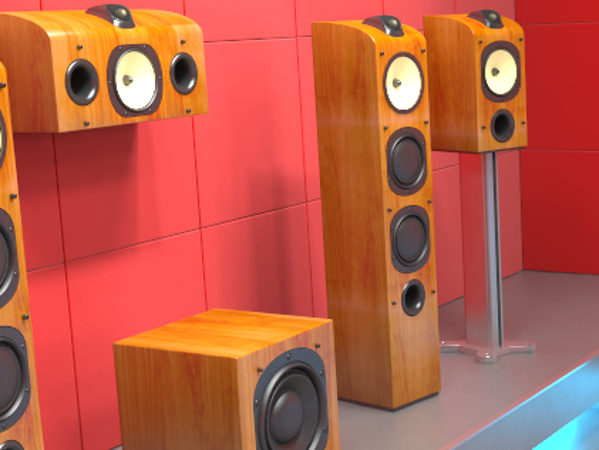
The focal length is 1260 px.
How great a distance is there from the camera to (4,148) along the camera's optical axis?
2.22 metres

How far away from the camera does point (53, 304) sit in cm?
306

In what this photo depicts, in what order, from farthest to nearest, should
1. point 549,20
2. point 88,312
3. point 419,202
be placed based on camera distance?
1. point 549,20
2. point 419,202
3. point 88,312

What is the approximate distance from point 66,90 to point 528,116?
8.82 feet

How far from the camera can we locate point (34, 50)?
2744 mm

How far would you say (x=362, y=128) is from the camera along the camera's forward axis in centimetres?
330

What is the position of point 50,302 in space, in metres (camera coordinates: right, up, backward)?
(-0.59, -0.18, -3.06)

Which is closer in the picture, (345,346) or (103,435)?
(103,435)

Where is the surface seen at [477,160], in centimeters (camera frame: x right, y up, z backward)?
(54, 20, -381)

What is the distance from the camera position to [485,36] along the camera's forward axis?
3.67 metres

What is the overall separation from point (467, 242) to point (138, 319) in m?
1.12

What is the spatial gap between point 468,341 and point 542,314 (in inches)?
20.8

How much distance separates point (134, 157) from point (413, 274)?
794 millimetres

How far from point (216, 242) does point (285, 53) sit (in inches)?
24.7

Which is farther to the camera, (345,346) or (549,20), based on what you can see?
(549,20)

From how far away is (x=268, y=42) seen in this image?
12.1ft

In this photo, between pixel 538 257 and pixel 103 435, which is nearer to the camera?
pixel 103 435

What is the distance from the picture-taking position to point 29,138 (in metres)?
2.98

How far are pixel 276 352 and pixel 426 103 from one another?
949 millimetres

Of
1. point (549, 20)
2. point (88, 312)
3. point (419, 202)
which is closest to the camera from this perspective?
point (88, 312)

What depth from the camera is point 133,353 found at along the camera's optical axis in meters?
2.82

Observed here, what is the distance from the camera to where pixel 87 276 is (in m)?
3.15

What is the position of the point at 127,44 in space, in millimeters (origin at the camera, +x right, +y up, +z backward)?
(-396, 417, -2986)
